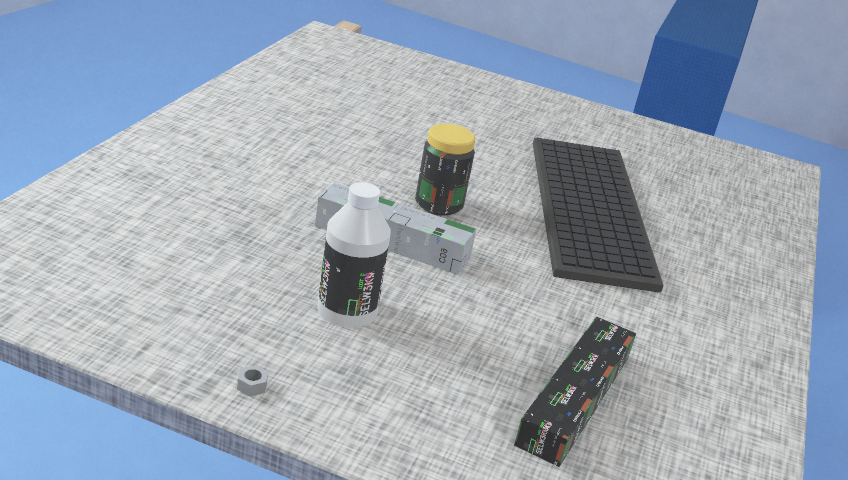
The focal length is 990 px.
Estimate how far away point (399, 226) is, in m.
1.137
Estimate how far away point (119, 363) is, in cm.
91.9
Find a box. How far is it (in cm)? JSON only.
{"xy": [574, 392], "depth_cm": 93.2}
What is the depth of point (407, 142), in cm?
141.2
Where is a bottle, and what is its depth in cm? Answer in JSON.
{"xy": [354, 260], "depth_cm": 97.8}
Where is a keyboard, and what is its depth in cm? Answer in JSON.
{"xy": [593, 217], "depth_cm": 127.2}
